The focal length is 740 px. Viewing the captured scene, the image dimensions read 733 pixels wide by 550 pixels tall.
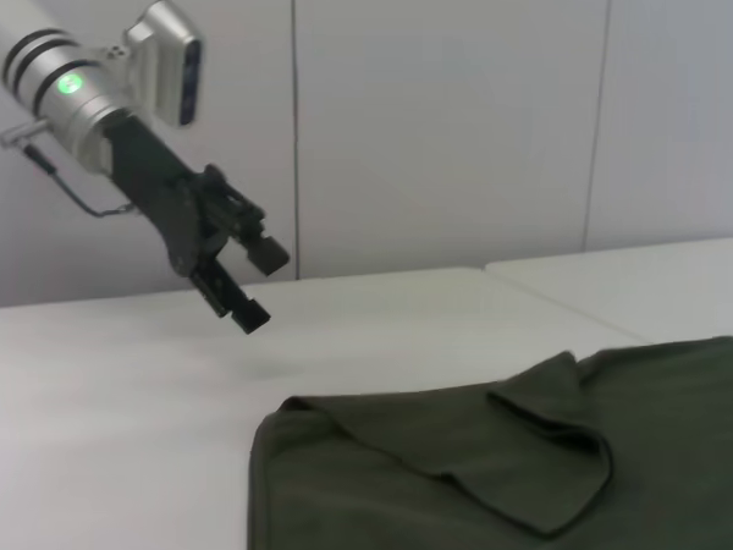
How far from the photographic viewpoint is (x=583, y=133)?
3.056 feet

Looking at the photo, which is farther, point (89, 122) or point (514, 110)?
point (514, 110)

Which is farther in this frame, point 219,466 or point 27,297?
point 27,297

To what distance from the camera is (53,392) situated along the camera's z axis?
0.518 m

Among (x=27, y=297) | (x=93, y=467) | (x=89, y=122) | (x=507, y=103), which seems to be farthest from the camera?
(x=507, y=103)

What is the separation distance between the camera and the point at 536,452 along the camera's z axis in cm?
44.6

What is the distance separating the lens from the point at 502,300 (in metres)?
0.747

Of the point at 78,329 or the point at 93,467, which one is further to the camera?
the point at 78,329

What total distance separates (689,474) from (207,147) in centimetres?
56.3

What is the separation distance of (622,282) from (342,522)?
54.5 cm

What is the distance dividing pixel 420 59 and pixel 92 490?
0.602m

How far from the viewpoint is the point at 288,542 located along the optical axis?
1.172 ft

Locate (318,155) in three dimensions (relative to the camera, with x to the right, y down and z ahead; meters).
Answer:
(-0.054, -0.133, 0.829)

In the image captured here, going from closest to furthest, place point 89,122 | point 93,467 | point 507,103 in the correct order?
point 93,467 < point 89,122 < point 507,103

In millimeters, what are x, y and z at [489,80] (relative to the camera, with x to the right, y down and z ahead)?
(144, -228, 871)

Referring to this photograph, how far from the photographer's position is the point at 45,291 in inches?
30.12

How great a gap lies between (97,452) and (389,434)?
17.4 cm

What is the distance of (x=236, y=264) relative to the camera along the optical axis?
2.726 feet

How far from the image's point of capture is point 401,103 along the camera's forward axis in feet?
2.769

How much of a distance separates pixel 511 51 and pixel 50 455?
669mm

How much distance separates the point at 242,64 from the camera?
0.776 m

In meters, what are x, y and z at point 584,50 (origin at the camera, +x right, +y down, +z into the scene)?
(0.263, -0.270, 0.900)

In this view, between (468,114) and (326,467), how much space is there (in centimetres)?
56.0
